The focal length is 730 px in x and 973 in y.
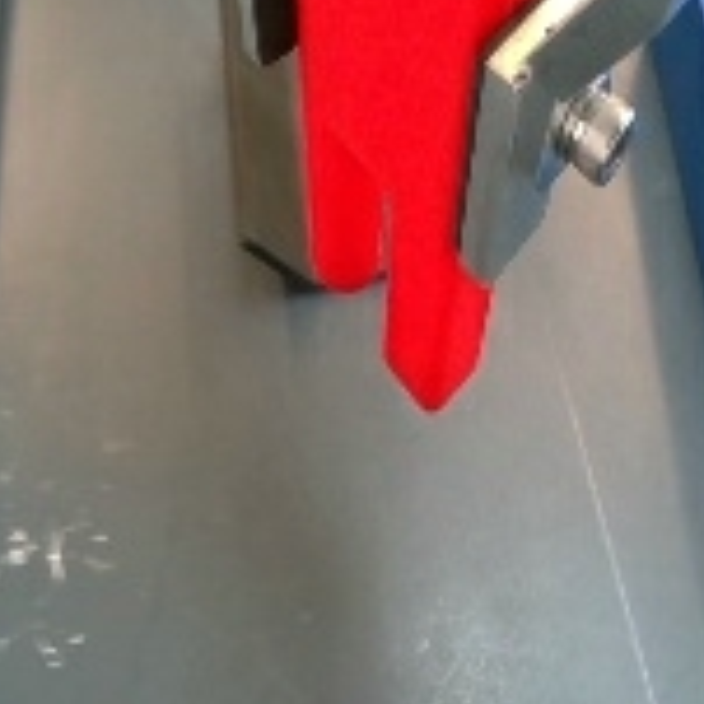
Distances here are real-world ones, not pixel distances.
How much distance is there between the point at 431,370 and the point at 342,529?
0.126m

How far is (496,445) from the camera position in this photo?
29.9 centimetres

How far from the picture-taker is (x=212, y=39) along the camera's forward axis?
14.93 inches

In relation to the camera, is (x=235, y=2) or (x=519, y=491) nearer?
(x=519, y=491)

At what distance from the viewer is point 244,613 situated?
0.272 metres

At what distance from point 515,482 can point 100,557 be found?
161 millimetres

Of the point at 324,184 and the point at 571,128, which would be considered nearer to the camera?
the point at 571,128

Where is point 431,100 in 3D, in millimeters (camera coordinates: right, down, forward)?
(13, -32, 120)

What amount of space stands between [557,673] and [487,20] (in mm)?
211

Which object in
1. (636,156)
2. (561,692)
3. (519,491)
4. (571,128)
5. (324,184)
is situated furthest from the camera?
(636,156)

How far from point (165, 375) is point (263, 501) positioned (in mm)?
60

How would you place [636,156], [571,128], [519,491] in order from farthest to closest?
[636,156]
[519,491]
[571,128]

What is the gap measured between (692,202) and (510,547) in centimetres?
15.8

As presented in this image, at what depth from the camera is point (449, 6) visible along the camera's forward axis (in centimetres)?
10.5

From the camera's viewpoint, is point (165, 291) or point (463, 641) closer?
point (463, 641)

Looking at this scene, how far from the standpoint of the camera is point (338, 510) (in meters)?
0.287

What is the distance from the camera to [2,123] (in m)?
0.355

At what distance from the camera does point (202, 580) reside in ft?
0.907

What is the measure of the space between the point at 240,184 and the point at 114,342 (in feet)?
0.246

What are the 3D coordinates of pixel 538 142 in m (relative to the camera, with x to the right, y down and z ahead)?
(0.029, -0.024, 0.111)

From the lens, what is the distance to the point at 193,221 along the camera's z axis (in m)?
0.336

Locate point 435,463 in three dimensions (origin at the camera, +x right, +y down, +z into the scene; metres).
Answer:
(0.034, 0.033, 0.295)

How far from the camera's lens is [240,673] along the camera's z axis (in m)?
0.265
